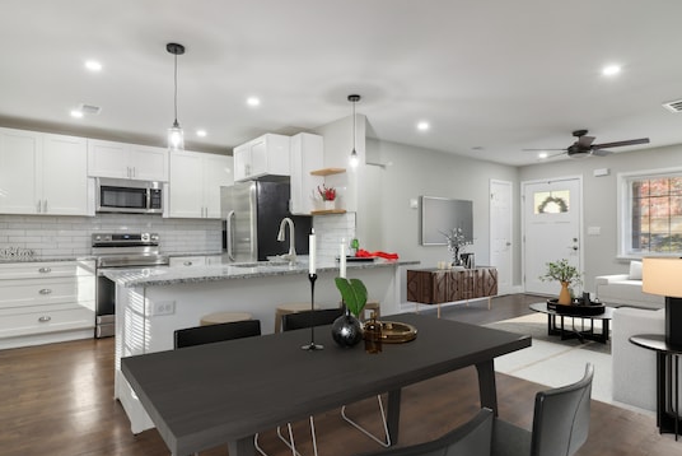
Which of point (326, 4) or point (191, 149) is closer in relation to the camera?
point (326, 4)

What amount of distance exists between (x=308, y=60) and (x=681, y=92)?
362 centimetres

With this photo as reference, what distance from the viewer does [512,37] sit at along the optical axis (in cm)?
301

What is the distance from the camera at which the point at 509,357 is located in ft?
13.2

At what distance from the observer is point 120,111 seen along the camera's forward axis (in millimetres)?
4421

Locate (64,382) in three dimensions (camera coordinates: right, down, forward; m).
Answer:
(-2.23, 1.24, 3.22)

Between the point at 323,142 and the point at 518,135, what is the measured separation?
274 centimetres

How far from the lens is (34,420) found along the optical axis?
252 cm

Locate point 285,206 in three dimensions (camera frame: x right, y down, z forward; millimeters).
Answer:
(-669, -247, 5005)

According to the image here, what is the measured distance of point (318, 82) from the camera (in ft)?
12.3

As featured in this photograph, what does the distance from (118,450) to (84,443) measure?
0.23 meters

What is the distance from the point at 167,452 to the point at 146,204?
3.84 metres

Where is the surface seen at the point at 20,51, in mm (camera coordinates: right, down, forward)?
(-2359, -1295, 3044)

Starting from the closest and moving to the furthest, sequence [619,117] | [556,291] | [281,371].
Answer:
[281,371] → [619,117] → [556,291]

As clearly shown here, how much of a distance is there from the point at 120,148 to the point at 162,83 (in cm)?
193

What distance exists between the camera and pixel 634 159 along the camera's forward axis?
6.89 meters

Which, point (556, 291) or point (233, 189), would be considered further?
point (556, 291)

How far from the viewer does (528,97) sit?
4283 millimetres

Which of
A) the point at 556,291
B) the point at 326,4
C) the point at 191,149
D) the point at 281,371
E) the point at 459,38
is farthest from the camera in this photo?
the point at 556,291

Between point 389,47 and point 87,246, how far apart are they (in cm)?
447

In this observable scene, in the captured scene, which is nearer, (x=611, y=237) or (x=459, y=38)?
(x=459, y=38)

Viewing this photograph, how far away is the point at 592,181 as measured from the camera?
733cm

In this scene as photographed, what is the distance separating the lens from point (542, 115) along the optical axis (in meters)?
4.89
